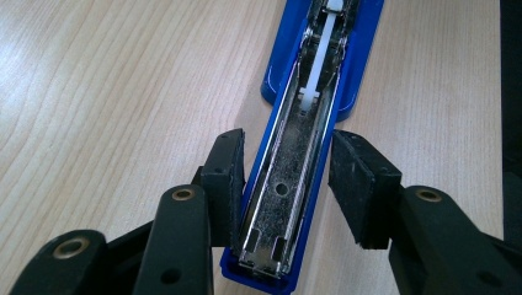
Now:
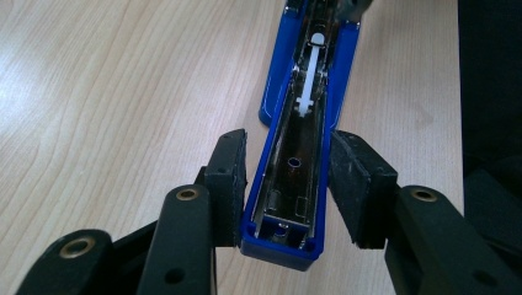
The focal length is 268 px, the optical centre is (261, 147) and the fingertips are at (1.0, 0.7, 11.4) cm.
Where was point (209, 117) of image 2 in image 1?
[203, 90]
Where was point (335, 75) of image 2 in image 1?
[351, 56]
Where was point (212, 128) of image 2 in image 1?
[206, 103]
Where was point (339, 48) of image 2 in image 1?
[359, 18]
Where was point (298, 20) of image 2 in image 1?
out of view
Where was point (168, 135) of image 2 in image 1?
[153, 110]
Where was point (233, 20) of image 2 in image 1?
out of view
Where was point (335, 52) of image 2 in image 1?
[355, 22]
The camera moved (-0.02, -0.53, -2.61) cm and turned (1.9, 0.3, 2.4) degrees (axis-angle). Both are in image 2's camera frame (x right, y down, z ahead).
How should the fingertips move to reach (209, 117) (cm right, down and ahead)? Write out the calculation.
Match in image 1: (203, 90)
Lens distortion: small
Without the rotation = (203, 90) rotated by (-1.9, -0.3, -2.4) degrees = (200, 102)
Shift in y = 102 - 117 = -15 px
Pixels from centre = 102 - 147 = -45 px
Depth = (focal length * move down - pixels from centre * move ahead) / shift = (268 * (-0.53) - (-45) * (-2.61)) / (-15) = (-142.04 - 117.45) / (-15) = -259.49 / (-15) = 17.3 cm
Right of the camera = (x - centre x) * depth / focal length = (209 - 261) * 17.3 / 268 = -3.4 cm
Down from the camera = (y - centre y) * depth / focal length = (117 - 147) * 17.3 / 268 = -1.9 cm
Offset = (right, down, depth) - fingertips = (-3.4, -1.9, 17.3) - (1.0, 0.7, 11.4) = (-4.4, -2.6, 5.9) cm
If I closed now, would that point be between the fingertips? no
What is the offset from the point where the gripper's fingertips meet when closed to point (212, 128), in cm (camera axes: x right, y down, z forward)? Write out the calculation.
Match in image 1: (206, 103)
Lens distortion: small
Without the rotation = (206, 103) rotated by (-1.9, -0.3, -2.4) degrees = (203, 114)
Shift in y = 114 - 128 = -14 px
Pixels from centre = 114 - 147 = -33 px
Depth = (focal length * move down - pixels from centre * move ahead) / shift = (268 * (-0.53) - (-33) * (-2.61)) / (-14) = (-142.04 - 86.13) / (-14) = -228.17 / (-14) = 16.3 cm
Right of the camera = (x - centre x) * depth / focal length = (212 - 261) * 16.3 / 268 = -3.0 cm
Down from the camera = (y - centre y) * depth / focal length = (128 - 147) * 16.3 / 268 = -1.2 cm
Offset = (right, down, depth) - fingertips = (-3.0, -1.2, 16.3) - (1.0, 0.7, 11.4) = (-4.0, -1.9, 4.9) cm
If I closed now, would that point be between the fingertips? no
